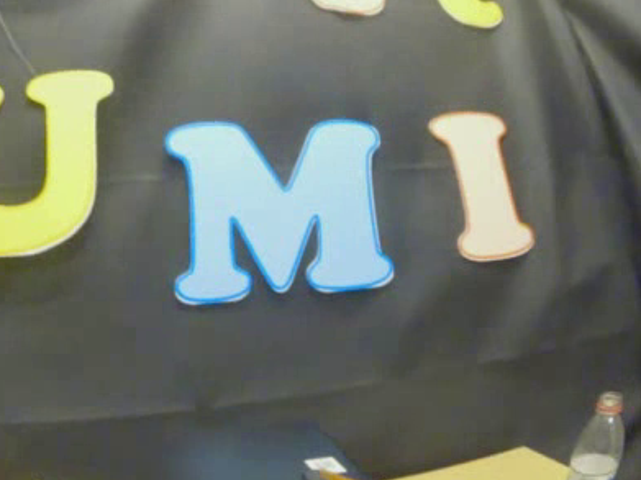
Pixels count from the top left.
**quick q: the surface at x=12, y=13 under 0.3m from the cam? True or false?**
False

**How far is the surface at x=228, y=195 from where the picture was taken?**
About 0.827m

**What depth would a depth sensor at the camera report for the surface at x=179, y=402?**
About 0.745m

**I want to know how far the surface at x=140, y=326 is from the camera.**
About 0.742m

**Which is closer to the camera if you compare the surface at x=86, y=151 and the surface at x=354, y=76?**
The surface at x=86, y=151

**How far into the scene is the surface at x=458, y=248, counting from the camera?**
About 0.946m

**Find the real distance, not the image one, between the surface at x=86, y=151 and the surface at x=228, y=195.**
About 0.243m

